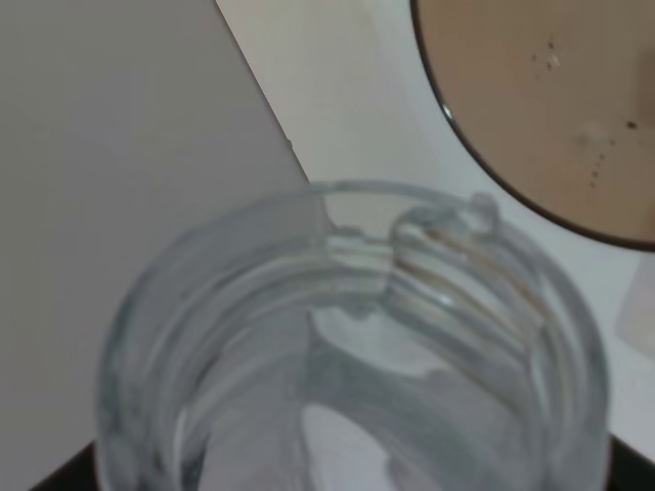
The estimated depth of the spot at x=27, y=268 from the camera is twelve inches.
